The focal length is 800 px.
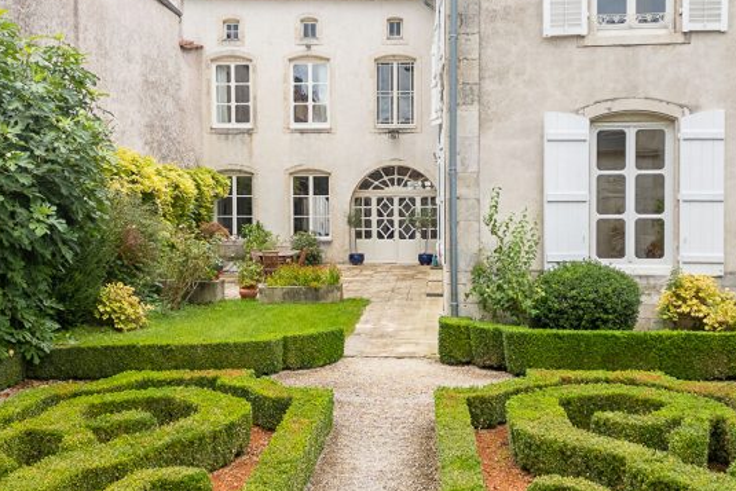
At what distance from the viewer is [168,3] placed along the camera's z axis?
17.7 metres

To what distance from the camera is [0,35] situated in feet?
24.0

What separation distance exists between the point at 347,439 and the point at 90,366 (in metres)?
3.21

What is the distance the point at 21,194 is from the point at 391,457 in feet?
13.5

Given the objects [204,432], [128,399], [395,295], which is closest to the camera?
[204,432]

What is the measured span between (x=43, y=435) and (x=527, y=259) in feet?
18.3

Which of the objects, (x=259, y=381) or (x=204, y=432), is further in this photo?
(x=259, y=381)

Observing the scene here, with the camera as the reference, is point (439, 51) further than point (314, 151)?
No

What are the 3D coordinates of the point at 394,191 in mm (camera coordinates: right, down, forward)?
(648, -1330, 20094)

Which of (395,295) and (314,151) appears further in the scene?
(314,151)

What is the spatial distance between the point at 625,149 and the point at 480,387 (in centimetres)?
405

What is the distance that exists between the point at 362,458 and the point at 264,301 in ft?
24.0

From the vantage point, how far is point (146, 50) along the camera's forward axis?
16437 mm

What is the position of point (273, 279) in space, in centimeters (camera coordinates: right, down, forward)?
(-153, 56, 1292)

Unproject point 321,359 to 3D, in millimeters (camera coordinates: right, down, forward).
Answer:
(-492, 1201, 8421)

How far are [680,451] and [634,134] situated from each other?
17.2ft

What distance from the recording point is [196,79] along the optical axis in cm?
1993

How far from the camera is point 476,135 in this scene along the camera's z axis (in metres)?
9.23

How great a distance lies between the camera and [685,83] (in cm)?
904

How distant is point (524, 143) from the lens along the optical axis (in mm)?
9237

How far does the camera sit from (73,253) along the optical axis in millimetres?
8502

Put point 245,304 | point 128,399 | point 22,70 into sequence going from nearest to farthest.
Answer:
point 128,399
point 22,70
point 245,304

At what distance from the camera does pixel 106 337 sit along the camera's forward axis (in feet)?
27.7
